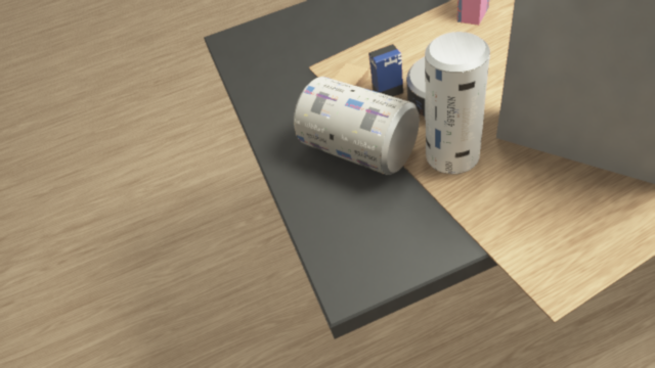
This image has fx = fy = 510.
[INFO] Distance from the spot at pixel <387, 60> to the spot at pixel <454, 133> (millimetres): 139
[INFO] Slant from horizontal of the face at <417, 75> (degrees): 0
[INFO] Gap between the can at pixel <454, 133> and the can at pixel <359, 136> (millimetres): 11
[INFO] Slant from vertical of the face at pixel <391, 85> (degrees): 0
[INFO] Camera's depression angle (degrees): 49
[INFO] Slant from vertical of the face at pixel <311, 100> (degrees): 63
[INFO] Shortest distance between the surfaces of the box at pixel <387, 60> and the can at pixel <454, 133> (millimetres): 89
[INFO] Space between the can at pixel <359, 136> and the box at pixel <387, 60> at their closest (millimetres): 38
